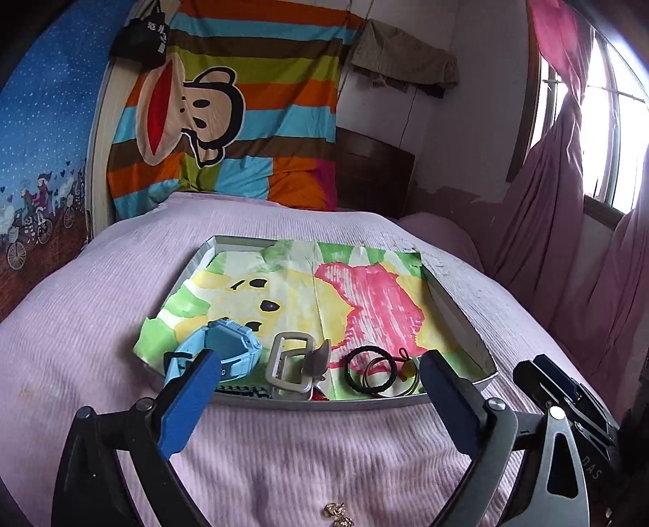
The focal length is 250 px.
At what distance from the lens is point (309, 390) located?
174 millimetres

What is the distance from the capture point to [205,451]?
14.0 centimetres

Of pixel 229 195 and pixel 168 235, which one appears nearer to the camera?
pixel 168 235

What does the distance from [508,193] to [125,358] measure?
1305 millimetres

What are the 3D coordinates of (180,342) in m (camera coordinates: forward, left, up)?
(0.201, 0.130, -0.055)

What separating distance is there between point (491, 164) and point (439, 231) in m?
0.495

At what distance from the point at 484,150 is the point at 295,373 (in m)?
1.453

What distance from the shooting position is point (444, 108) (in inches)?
51.16

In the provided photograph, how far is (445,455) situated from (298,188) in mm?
1249

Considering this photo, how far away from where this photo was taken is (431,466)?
0.507ft

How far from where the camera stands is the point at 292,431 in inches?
6.60

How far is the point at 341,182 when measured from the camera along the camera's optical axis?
5.090 feet

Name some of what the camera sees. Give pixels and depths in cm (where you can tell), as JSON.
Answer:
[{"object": "shallow grey tray", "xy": [458, 312], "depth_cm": 30.1}, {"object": "silver buckle", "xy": [290, 361], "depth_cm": 19.5}, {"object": "yellow bead", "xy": [408, 371], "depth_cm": 22.9}, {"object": "striped monkey sheet", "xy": [227, 113], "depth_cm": 110.6}, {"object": "blue watch", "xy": [227, 353]}]

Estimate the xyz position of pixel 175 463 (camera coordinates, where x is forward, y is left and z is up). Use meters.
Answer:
(0.122, 0.106, -0.131)

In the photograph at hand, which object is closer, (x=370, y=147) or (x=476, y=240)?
(x=476, y=240)

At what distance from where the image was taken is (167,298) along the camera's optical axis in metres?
0.216

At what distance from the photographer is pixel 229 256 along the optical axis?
1.122ft

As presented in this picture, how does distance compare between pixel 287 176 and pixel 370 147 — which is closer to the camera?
pixel 287 176
